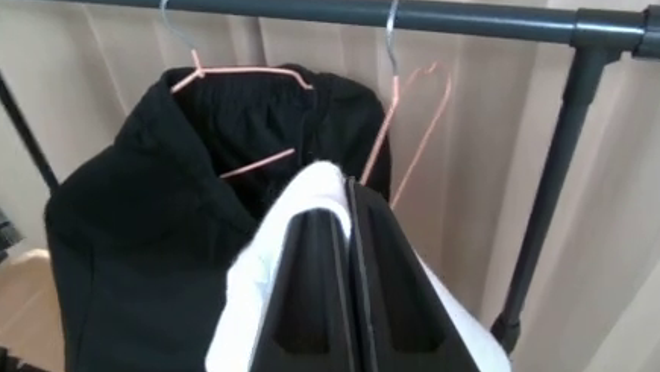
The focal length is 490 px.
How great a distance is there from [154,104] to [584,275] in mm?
756

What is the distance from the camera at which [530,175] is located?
752mm

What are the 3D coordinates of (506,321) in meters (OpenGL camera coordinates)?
(0.198, -0.152, -0.544)

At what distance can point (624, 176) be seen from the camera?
71.6 centimetres

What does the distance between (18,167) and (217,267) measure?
1142mm

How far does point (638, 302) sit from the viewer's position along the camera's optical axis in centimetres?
83.1

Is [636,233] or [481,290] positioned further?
[481,290]

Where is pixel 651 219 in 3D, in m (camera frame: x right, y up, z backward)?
(0.474, -0.050, -0.731)

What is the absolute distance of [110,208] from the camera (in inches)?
21.84

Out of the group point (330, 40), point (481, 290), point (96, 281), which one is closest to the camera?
point (96, 281)

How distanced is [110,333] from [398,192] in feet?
1.730

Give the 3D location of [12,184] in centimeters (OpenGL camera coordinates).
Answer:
(-101.2, 0.6, -149.7)

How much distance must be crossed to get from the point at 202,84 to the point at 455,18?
325mm

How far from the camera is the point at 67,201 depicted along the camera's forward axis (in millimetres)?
553

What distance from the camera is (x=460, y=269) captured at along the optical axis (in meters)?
0.960

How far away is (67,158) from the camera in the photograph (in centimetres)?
125.9

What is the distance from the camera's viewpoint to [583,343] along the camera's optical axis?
0.957 m

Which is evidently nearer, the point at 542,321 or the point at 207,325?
the point at 207,325

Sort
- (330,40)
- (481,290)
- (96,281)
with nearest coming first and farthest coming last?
(96,281)
(330,40)
(481,290)

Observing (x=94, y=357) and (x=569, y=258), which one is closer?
(x=94, y=357)

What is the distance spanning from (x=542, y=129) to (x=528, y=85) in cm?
7.1

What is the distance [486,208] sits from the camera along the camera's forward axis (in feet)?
2.738

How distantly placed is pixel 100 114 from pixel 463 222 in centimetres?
80.2
